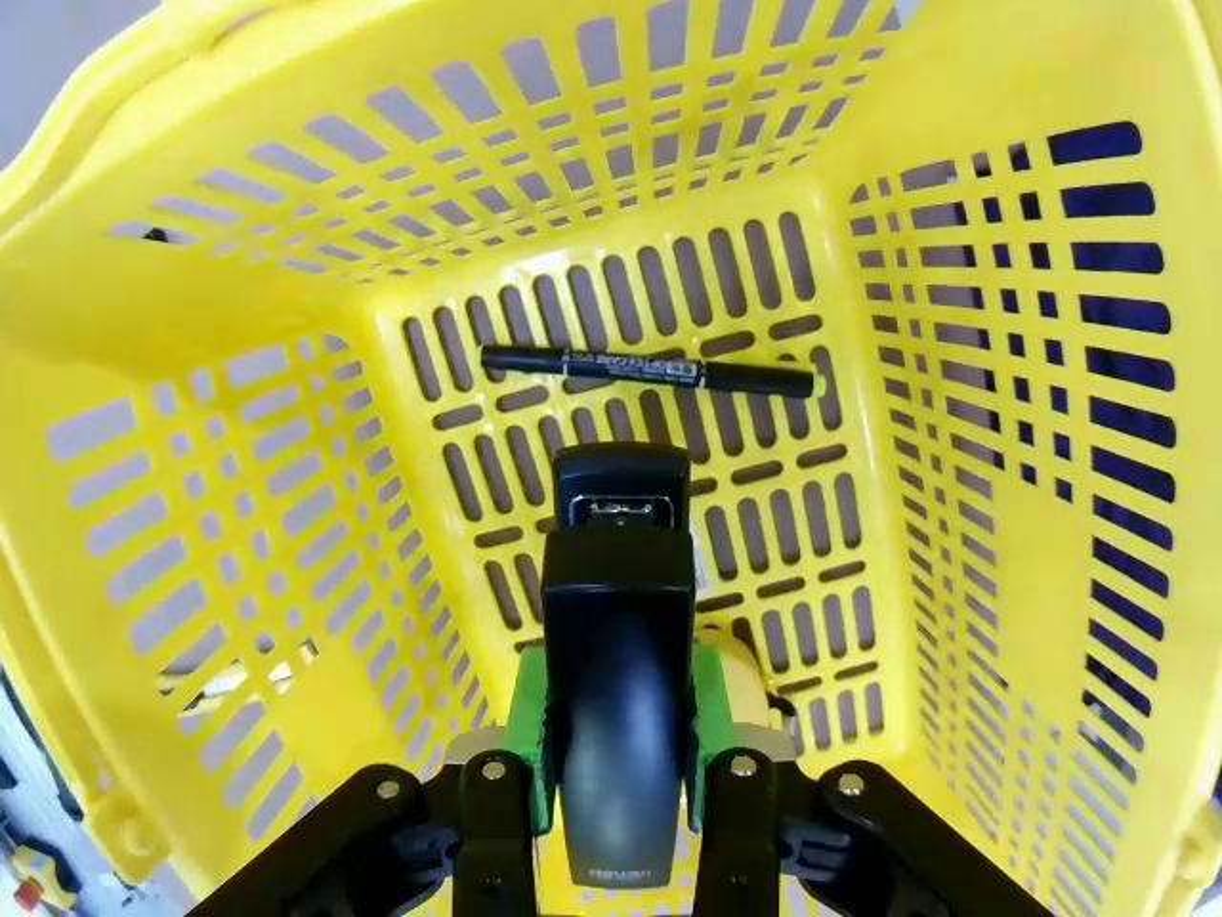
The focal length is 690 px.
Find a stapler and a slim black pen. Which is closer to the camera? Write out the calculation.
Stapler: at (617, 667), depth ~ 11.5 cm
Slim black pen: at (648, 367), depth ~ 25.6 cm
Compare the depths: 11.5 < 25.6
Answer: stapler
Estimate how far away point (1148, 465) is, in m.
0.118
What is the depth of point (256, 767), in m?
0.155
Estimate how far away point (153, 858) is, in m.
0.114
